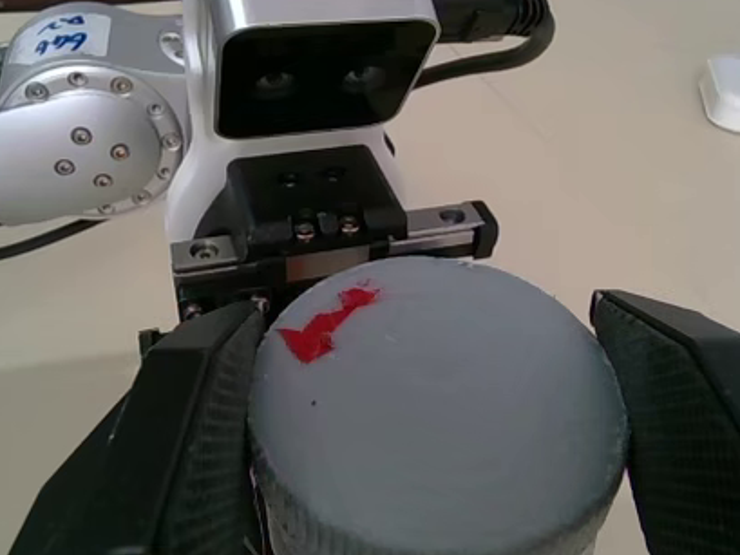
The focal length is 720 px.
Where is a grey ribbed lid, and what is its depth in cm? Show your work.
Pixel: (429, 404)
Endpoints: (252, 428), (625, 428)
Span in pixels = 625 − 252 = 373 px
Actual span ≈ 4.5 cm
Depth = focal length × actual span / span in pixels = 720 × 4.5 / 373 = 8.7 cm
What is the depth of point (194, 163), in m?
0.186
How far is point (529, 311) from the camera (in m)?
0.100
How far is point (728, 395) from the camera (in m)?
0.069
